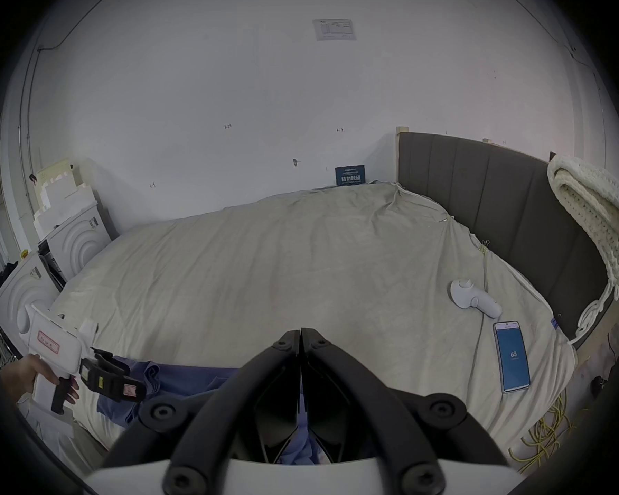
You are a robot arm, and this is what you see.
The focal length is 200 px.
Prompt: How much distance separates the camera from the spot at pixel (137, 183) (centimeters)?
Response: 98.2

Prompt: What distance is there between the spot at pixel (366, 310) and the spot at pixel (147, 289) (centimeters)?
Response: 65.3

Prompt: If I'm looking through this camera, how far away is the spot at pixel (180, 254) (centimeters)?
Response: 65.3

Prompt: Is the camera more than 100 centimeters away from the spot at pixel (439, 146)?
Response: no

